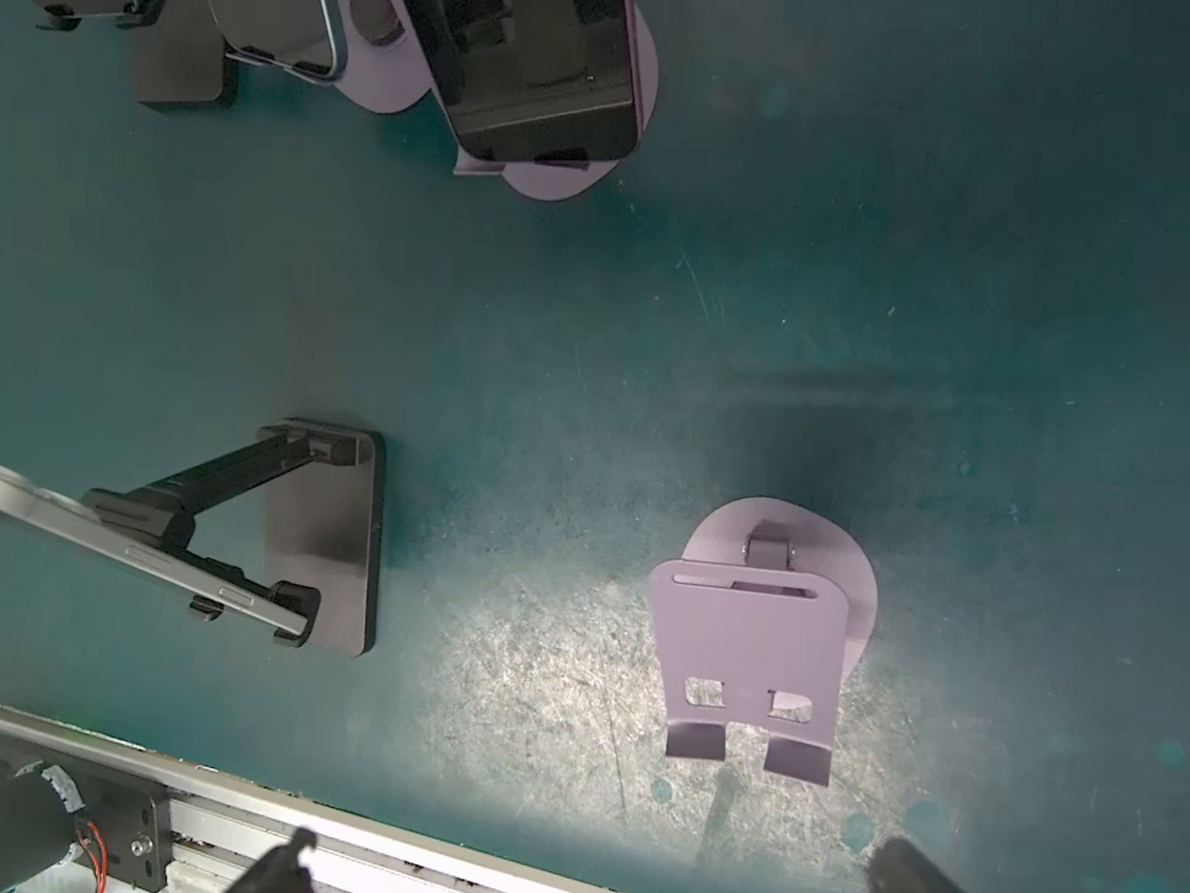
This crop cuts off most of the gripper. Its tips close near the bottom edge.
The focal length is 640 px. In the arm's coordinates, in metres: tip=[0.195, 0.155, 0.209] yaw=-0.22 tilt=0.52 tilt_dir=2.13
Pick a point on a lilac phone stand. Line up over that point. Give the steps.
Lilac phone stand: at (769, 596)
Spot straight below the gripper: (723, 648)
Error right in the picture ≈ 0.015 m
Error up in the picture ≈ 0.020 m
Picture right, in the arm's axes = (cos(yaw), sin(yaw)) = (cos(-0.22), sin(-0.22)) = (0.976, -0.218)
Picture up, in the arm's axes = (-sin(yaw), cos(yaw)) = (0.218, 0.976)
Move = error right × picture right + error up × picture up = 0.015 × (0.976, -0.218) + 0.020 × (0.218, 0.976) = (0.019, 0.016) m
New position = tip + move = (0.195, 0.155) + (0.019, 0.016) = (0.214, 0.171) m
Distance to move = √(0.019² + 0.016²) = 0.025 m
Lined up already (within 0.02 m)? 0.025 ≥ 0.02, so no
